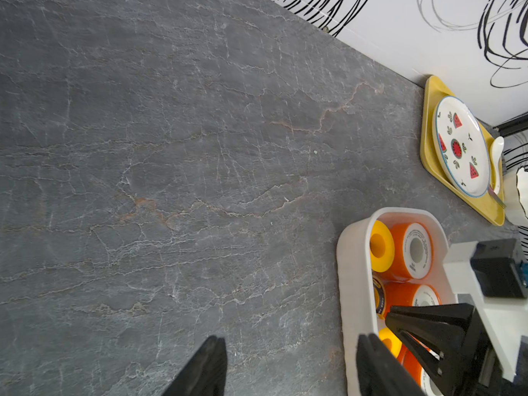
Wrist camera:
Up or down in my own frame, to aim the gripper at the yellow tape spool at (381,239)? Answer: down
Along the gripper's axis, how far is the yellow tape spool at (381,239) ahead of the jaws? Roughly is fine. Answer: 0.20 metres
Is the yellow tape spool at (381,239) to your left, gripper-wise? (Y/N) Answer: N
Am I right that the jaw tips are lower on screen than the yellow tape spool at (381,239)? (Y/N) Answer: Y
